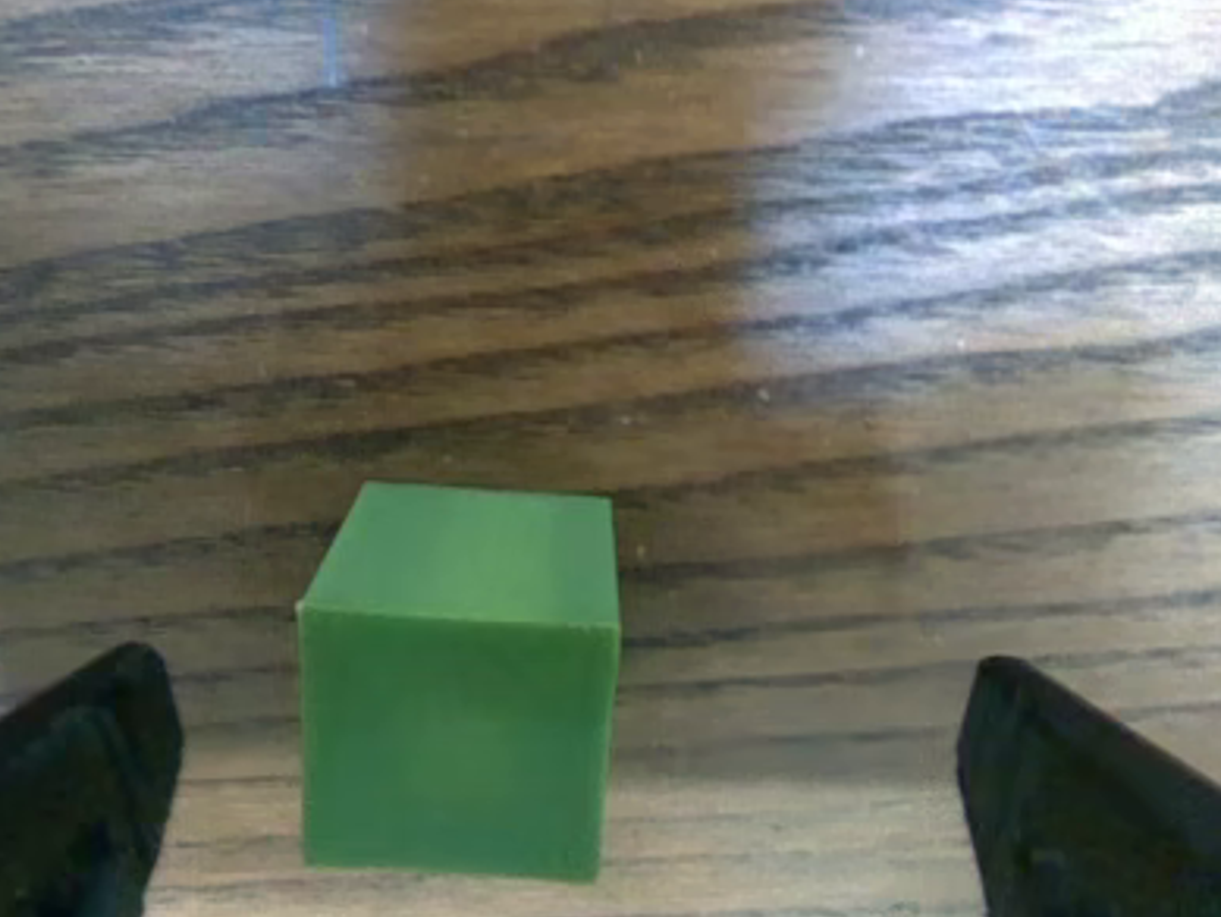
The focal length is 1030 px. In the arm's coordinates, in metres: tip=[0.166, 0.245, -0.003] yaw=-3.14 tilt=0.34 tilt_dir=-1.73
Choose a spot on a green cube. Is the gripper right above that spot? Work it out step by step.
Green cube: pixel (459, 683)
Where the gripper would land: (573, 698)
Error right in the image: about -0.009 m
Error up in the image: about 0.011 m
Image right, in the arm's axes = (cos(yaw), sin(yaw)) = (cos(-3.14), sin(-3.14)) = (-1.000, -0.002)
Image up, in the arm's axes = (-sin(yaw), cos(yaw)) = (0.002, -1.000)
Move = error right * image right + error up * image up = -0.009 * (-1.000, -0.002) + 0.011 * (0.002, -1.000) = (0.009, -0.011) m
Goal = tip + move = (0.166, 0.245) + (0.009, -0.011) = (0.175, 0.234) m
Length of the move = sqrt(0.009^2 + (-0.011)^2) = 0.014 m
Lined up (within 0.02 m)? 0.014 < 0.02, so yes
